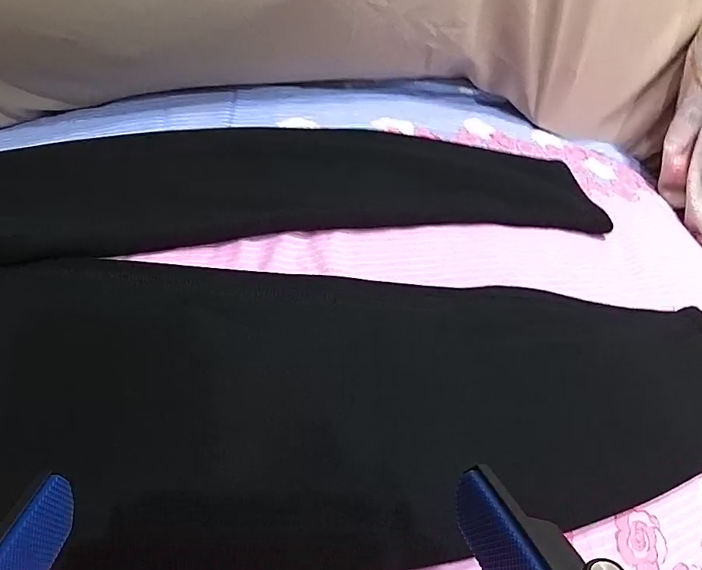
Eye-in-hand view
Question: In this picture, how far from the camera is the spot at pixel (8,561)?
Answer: 6.2 centimetres

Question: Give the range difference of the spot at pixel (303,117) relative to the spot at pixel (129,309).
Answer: 22.4 centimetres

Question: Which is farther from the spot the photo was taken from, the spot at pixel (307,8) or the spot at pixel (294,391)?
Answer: The spot at pixel (307,8)

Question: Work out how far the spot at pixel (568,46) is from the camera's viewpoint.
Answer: 43.4 centimetres

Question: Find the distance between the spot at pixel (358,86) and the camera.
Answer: 50.6 centimetres

